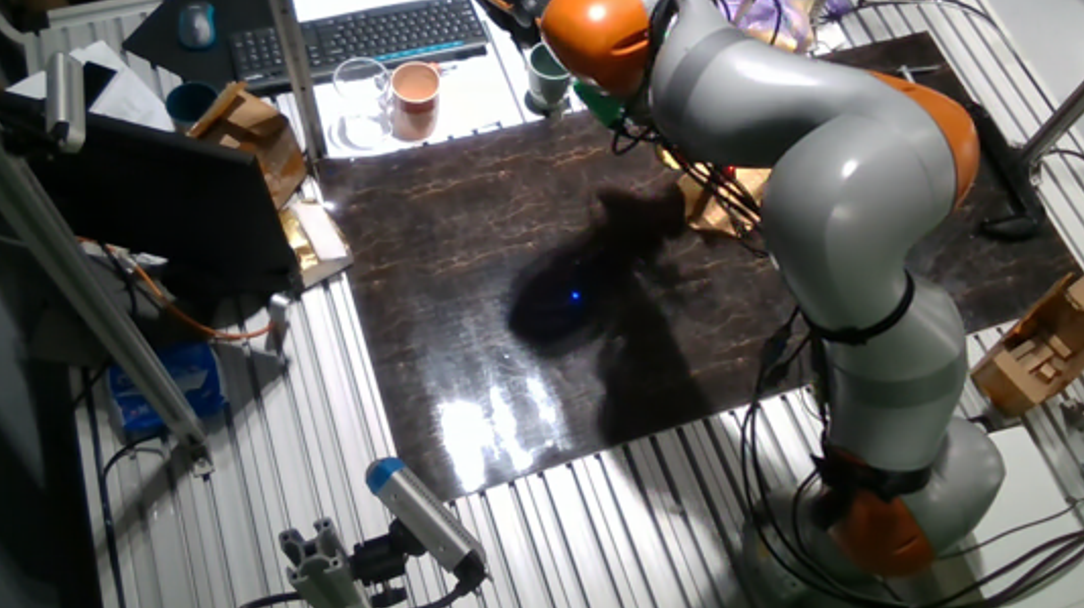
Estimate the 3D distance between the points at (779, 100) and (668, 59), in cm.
12.7
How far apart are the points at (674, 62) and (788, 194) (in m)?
0.218
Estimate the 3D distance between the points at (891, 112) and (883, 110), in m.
0.007
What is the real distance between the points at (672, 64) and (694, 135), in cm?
7.8
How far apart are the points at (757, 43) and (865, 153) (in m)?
0.200
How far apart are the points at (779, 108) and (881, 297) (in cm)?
20.7
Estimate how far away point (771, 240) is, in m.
0.818
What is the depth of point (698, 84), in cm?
90.8
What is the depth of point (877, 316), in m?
0.827
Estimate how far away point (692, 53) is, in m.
0.923
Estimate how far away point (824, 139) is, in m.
0.812
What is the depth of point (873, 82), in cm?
86.1
